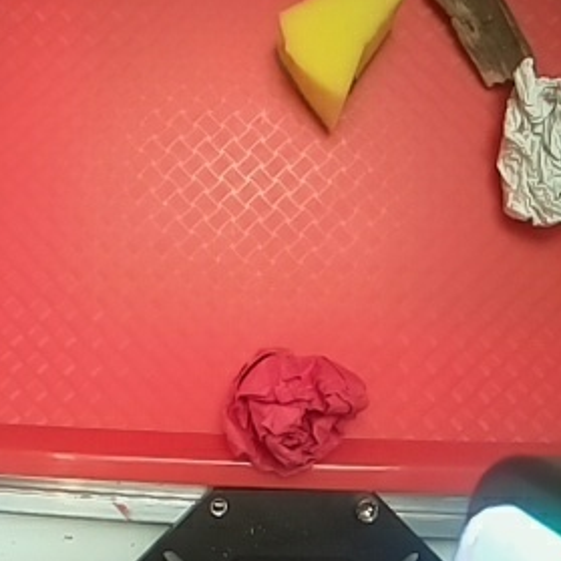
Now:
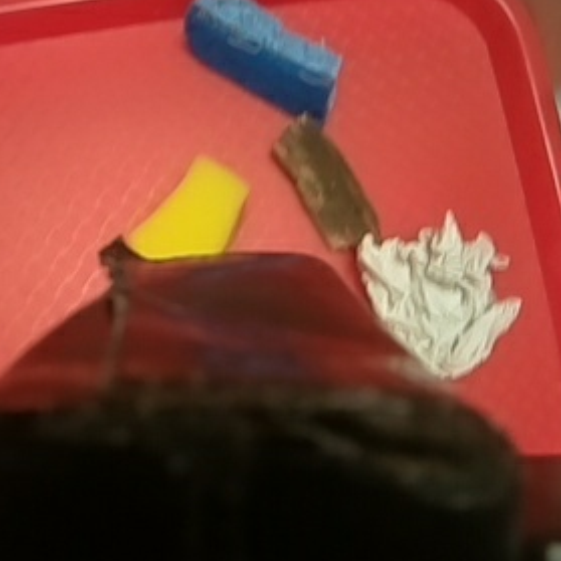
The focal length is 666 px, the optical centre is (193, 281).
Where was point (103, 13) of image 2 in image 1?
out of view
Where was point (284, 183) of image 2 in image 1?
[438, 23]
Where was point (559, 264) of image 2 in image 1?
out of view
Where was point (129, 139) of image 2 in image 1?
out of view
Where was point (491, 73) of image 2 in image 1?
out of view
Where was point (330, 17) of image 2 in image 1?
out of view
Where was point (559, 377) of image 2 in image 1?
out of view
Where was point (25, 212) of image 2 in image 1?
out of view
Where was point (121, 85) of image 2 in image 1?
out of view
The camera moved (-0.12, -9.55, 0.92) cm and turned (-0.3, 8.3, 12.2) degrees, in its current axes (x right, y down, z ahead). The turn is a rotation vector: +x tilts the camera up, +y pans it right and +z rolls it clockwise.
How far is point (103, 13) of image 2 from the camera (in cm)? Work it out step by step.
Same point in image 1: out of view, so can't triangulate
Depth: about 29.6 cm
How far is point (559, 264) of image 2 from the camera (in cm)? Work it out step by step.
Same point in image 1: out of view, so can't triangulate
Depth: about 30.9 cm
